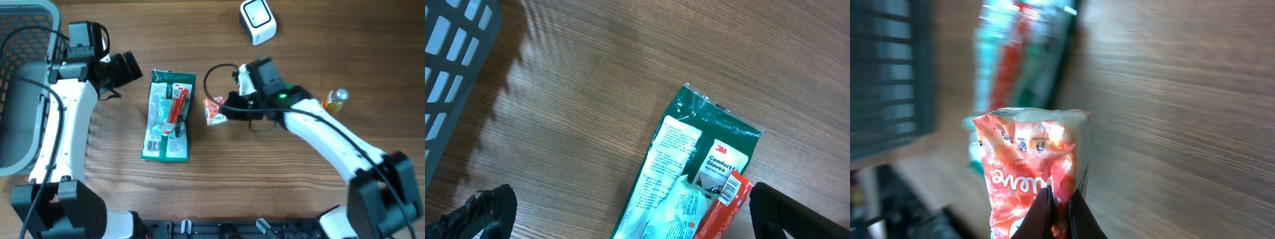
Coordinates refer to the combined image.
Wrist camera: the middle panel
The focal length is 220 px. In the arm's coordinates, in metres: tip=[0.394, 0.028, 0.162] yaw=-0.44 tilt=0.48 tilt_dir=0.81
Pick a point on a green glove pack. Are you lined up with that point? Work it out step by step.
Green glove pack: pixel (691, 179)
Where the gripper would land: (614, 146)
Gap right in the picture ~ 0.097 m
Gap up in the picture ~ -0.041 m
Picture right, in the arm's axes = (cos(yaw), sin(yaw)) = (cos(-0.44), sin(-0.44)) = (0.905, -0.426)
Picture up, in the arm's axes = (-sin(yaw), cos(yaw)) = (0.426, 0.905)
Move = gap right * picture right + gap up * picture up = 0.097 * (0.905, -0.426) + (-0.041) * (0.426, 0.905) = (0.070, -0.078) m
New position = tip + move = (0.394, 0.028) + (0.070, -0.078) = (0.464, -0.050) m
Length of the move = sqrt(0.070**2 + (-0.078)**2) = 0.105 m
Lined up (within 0.02 m)? 0.105 >= 0.02, so no
